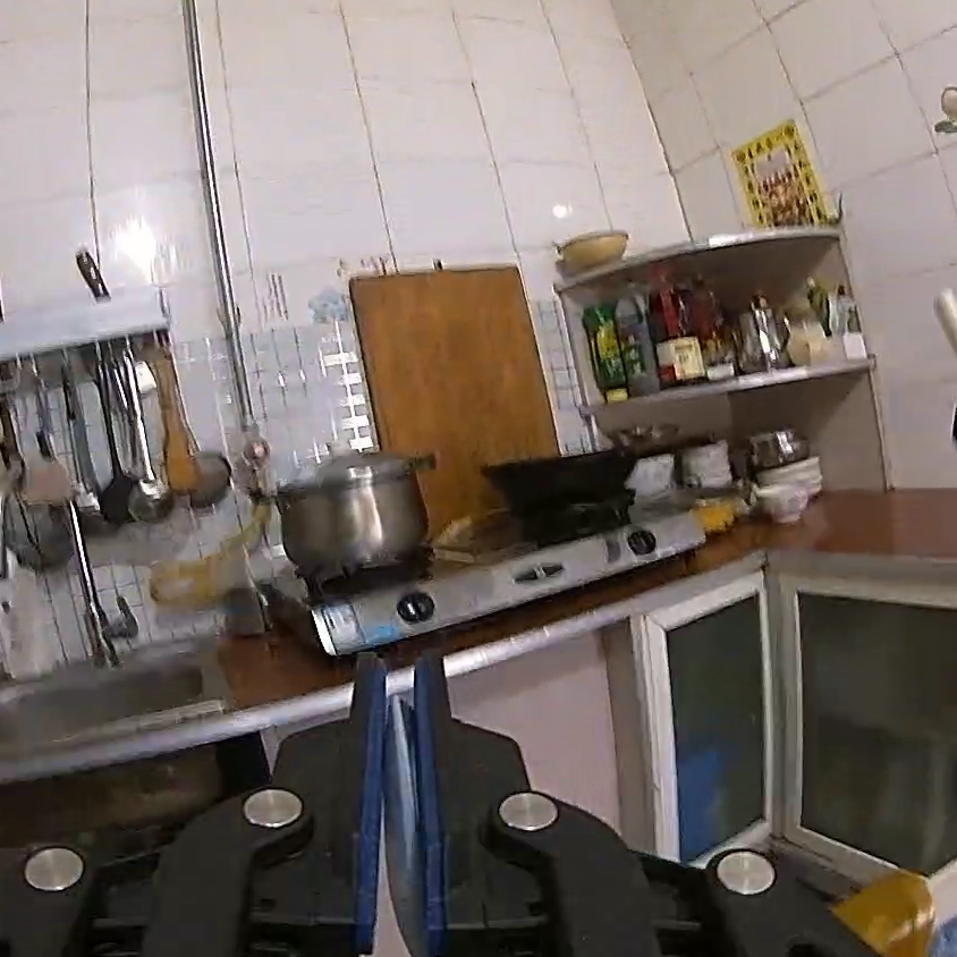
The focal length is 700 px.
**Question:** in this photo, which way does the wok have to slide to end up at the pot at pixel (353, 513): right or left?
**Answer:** left

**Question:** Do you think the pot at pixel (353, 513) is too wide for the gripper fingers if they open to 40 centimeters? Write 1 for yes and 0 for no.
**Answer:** 0

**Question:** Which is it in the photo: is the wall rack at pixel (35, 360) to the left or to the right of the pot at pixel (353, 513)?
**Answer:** left

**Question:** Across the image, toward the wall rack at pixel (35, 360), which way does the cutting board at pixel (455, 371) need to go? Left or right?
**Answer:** left

